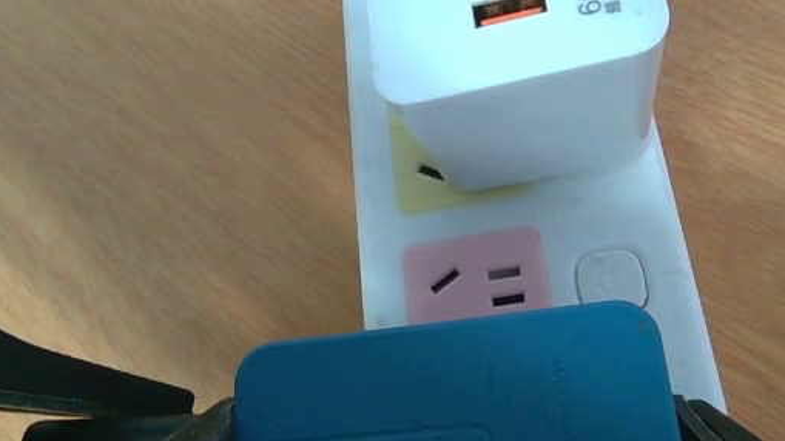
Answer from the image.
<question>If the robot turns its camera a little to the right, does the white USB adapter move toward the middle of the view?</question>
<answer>Yes</answer>
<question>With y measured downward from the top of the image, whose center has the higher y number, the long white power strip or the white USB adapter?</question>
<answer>The long white power strip</answer>
